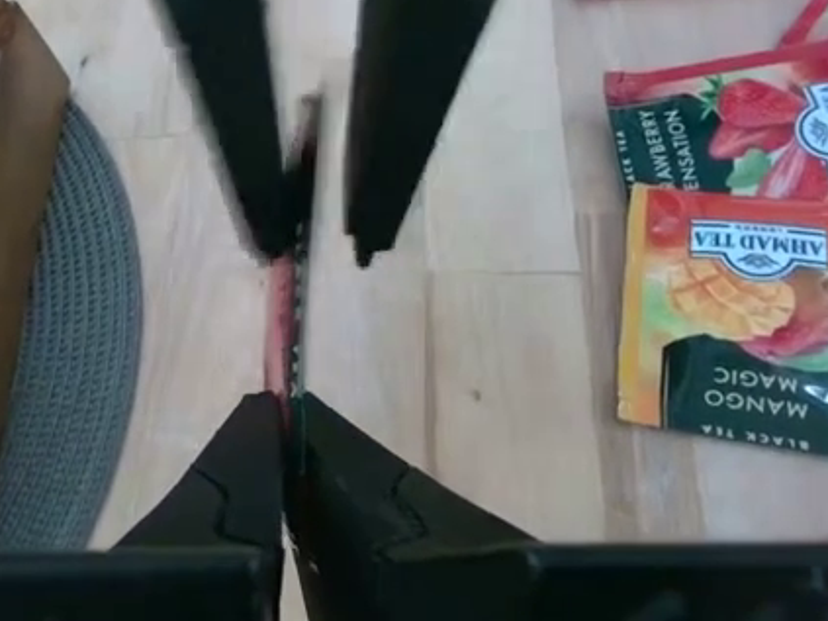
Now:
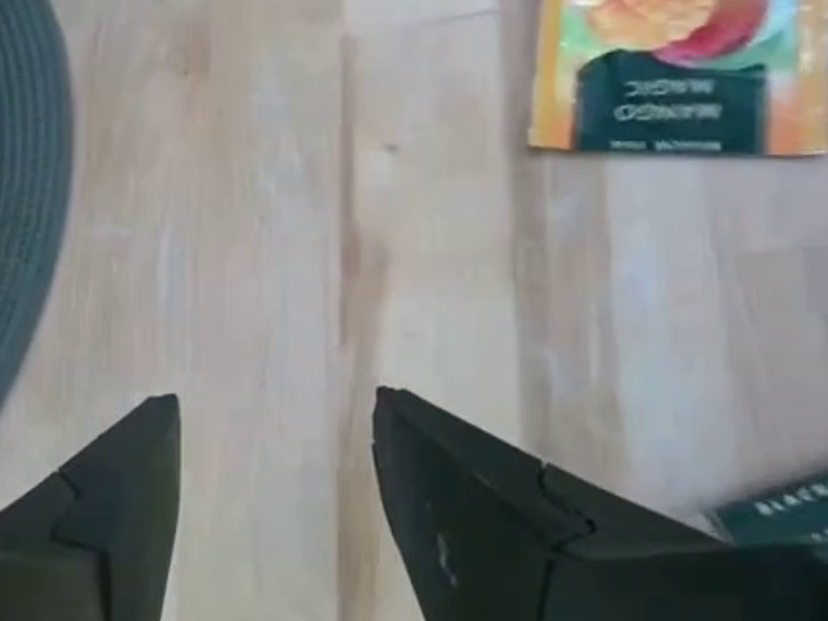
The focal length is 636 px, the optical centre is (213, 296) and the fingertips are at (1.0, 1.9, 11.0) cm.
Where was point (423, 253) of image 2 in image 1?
[513, 510]
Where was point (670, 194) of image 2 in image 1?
[764, 486]
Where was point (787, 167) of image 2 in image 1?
out of view
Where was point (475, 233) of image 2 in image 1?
[566, 498]
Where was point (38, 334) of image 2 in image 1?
[92, 543]
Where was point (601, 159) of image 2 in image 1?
[692, 441]
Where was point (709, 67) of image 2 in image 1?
[792, 366]
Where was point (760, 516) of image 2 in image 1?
out of view
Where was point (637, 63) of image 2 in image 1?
[723, 351]
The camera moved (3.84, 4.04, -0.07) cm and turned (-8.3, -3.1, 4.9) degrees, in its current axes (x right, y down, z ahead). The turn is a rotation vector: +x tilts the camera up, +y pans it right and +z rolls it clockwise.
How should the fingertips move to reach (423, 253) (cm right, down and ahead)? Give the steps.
In image 1: (513, 510)
Lens distortion: small
With the camera's turn undone = (513, 510) rotated by (8.3, 3.1, -4.9) degrees = (558, 389)
Shift in y = 389 − 253 = 136 px
Pixels from centre = 389 − 296 = 93 px
Depth = (focal length × move down − pixels from centre × move ahead) ÷ shift = (636 × 4.04 − 93 × (-0.07)) ÷ 136 = (2569.44 − (-6.51)) ÷ 136 = 2575.95 ÷ 136 = 18.9 cm
Right of the camera = (x − centre x) × depth ÷ focal length = (423 − 213) × 18.9 ÷ 636 = 6.2 cm
Down from the camera = (y − centre y) × depth ÷ focal length = (253 − 296) × 18.9 ÷ 636 = -1.3 cm
From the fingertips = (right, down, depth) − fingertips = (6.2, -1.3, 18.9) − (1.0, 1.9, 11.0) = (5.2, -3.2, 7.9) cm
Between the fingers? no
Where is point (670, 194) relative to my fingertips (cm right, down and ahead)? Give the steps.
In image 1: (764, 486)
Lens distortion: small
With the camera's turn undone = (764, 486) rotated by (8.3, 3.1, -4.9) degrees = (822, 347)
Shift in y = 347 − 194 = 153 px
Pixels from centre = 347 − 296 = 51 px
Depth = (focal length × move down − pixels from centre × move ahead) ÷ shift = (636 × 4.04 − 51 × (-0.07)) ÷ 153 = (2569.44 − (-3.57)) ÷ 153 = 2573.01 ÷ 153 = 16.8 cm
Right of the camera = (x − centre x) × depth ÷ focal length = (670 − 213) × 16.8 ÷ 636 = 12.1 cm
Down from the camera = (y − centre y) × depth ÷ focal length = (194 − 296) × 16.8 ÷ 636 = -2.7 cm
From the fingertips = (right, down, depth) − fingertips = (12.1, -2.7, 16.8) − (1.0, 1.9, 11.0) = (11.1, -4.6, 5.8) cm
Between the fingers? no
